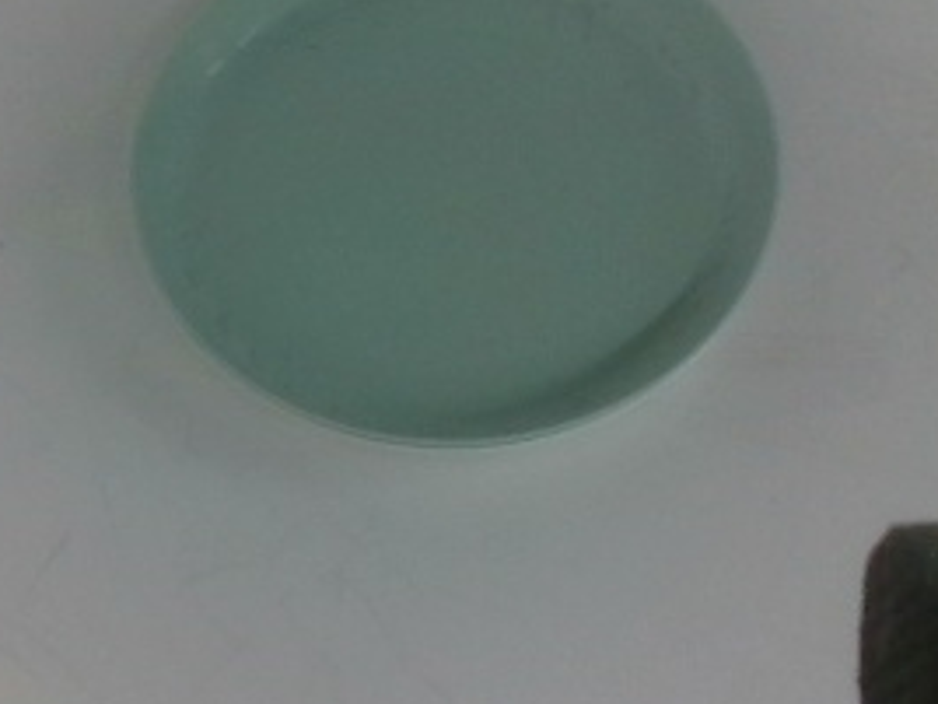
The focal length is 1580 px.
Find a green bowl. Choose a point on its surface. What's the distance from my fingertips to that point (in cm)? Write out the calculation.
Where the fingertips would meet: at (406, 651), depth ≈ 11.9 cm
Green bowl: at (460, 127), depth ≈ 49.1 cm
Forward = object depth - fingertip depth = 49.1 - 11.9 = 37.2 cm
Right of the fingertips ≈ 2.8 cm
Down from the fingertips ≈ -7.3 cm
Total distance = √(forward² + right² + down²) = √(37.2² + 2.8² + (-7.3)²) = 38.0 cm
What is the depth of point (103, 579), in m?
0.42
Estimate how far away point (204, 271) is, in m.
0.46
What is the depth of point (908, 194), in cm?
47.3
